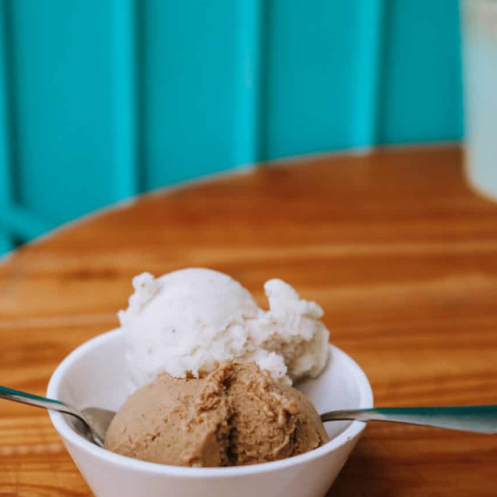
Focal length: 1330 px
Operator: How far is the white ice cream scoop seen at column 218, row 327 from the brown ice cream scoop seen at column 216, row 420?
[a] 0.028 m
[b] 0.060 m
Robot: [b]
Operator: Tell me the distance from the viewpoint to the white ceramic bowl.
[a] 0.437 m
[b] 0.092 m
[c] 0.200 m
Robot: [a]
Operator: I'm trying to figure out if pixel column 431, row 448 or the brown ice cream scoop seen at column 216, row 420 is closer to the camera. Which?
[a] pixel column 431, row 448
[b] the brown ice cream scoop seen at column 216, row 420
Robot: [b]
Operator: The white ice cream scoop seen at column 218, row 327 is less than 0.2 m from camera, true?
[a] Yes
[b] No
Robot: [b]
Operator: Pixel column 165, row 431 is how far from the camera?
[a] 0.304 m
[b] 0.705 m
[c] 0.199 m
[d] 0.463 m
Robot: [d]
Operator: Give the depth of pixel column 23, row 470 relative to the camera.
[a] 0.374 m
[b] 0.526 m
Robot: [b]
